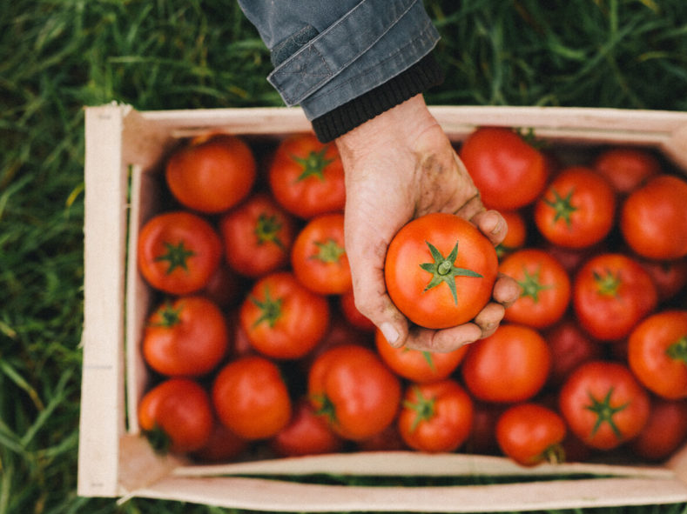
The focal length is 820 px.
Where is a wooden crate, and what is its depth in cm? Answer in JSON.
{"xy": [579, 485], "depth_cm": 58.7}
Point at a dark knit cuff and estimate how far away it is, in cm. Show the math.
Location: (380, 99)
Endpoints: (315, 132), (439, 66)
Span in the image = √((439 - 315)² + (132 - 66)²) = 140 px
Actual span ≈ 9.4 cm
Depth = focal length × actual span / span in the image = 820 × 9.4 / 140 = 55.1 cm
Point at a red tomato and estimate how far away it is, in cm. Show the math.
Location: (440, 270)
Endpoints: (437, 328), (443, 213)
Span in the image = √((443 - 437)² + (328 - 213)²) = 115 px
Actual span ≈ 7.0 cm
Depth = focal length × actual span / span in the image = 820 × 7.0 / 115 = 49.9 cm
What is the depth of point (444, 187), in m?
0.57
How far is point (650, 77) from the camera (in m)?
0.75
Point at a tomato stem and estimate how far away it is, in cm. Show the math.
Location: (445, 270)
Endpoints: (425, 243), (457, 289)
Span in the image = √((457 - 425)² + (289 - 243)²) = 56 px
Actual span ≈ 3.3 cm
Depth = focal length × actual span / span in the image = 820 × 3.3 / 56 = 48.3 cm
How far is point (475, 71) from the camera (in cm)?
75.5
